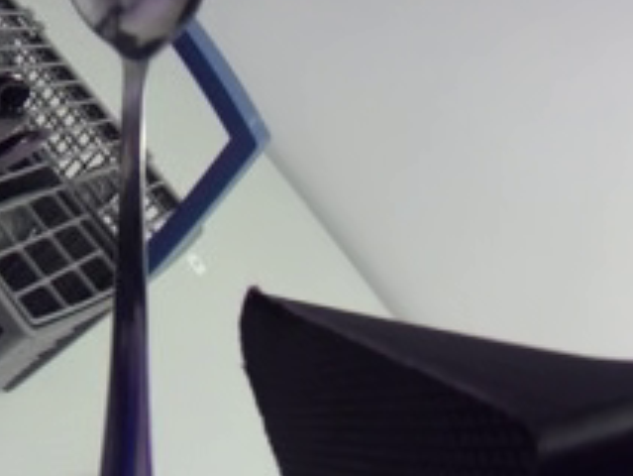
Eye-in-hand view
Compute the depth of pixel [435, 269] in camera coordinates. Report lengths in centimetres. 78.9 cm
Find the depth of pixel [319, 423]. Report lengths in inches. 3.5 in
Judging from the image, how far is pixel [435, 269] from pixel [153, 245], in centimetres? 55.6 cm
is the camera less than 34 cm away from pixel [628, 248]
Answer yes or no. no
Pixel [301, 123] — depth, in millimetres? 793 mm
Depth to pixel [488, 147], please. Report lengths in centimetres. 73.8 cm
